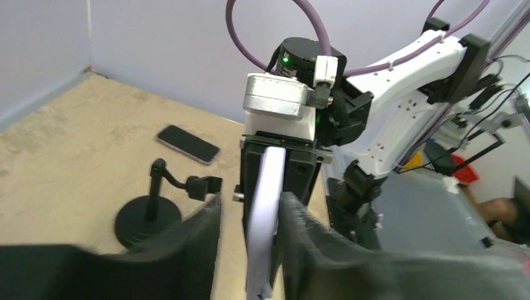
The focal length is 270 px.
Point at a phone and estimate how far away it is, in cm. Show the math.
Pixel: (174, 137)
Opposite edges: (161, 131), (214, 158)
Span in the image = √((214 − 161)² + (158 − 131)²) = 59 px
Actual span ≈ 14.8 cm
Depth = focal length × actual span ÷ span in the image = 270 × 14.8 ÷ 59 = 67.7 cm
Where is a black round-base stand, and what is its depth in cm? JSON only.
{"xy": [135, 228], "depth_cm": 44.4}
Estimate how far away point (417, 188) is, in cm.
89.8
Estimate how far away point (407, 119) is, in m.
0.490
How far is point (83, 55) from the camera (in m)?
0.757
